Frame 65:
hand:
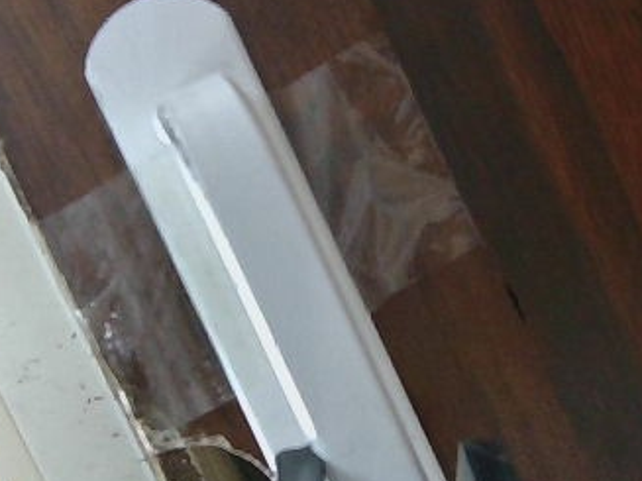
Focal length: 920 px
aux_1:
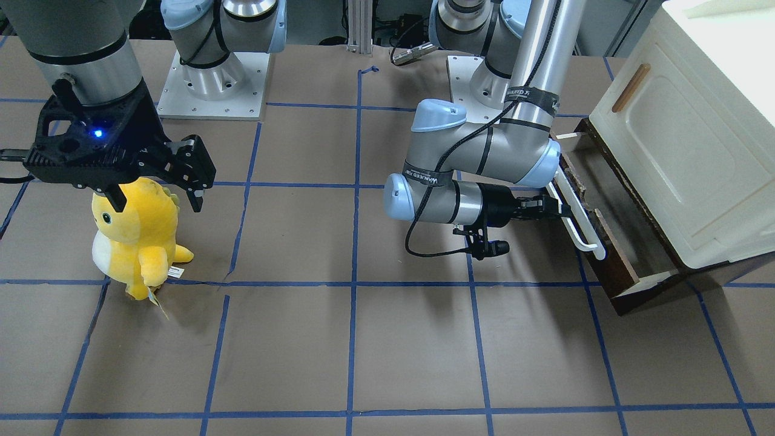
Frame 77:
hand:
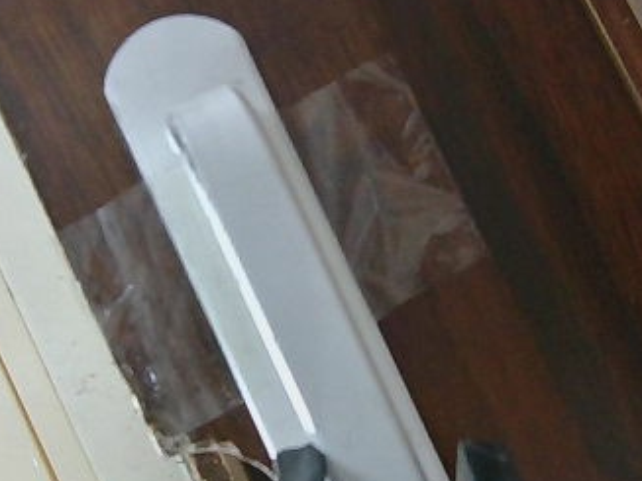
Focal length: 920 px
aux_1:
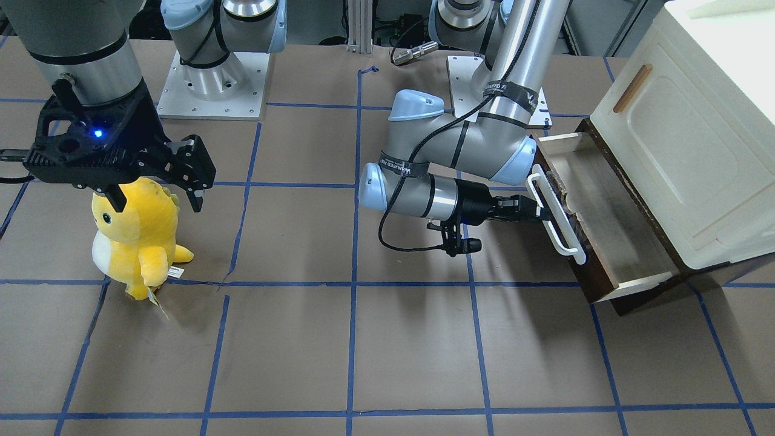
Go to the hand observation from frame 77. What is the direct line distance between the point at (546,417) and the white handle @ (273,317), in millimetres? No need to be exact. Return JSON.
{"answer_mm": 80}
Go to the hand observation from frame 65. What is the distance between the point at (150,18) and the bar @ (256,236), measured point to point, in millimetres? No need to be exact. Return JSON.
{"answer_mm": 45}
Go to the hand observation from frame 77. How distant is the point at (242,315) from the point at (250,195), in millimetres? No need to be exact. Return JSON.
{"answer_mm": 23}
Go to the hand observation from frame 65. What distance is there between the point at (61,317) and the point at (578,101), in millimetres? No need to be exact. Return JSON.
{"answer_mm": 158}
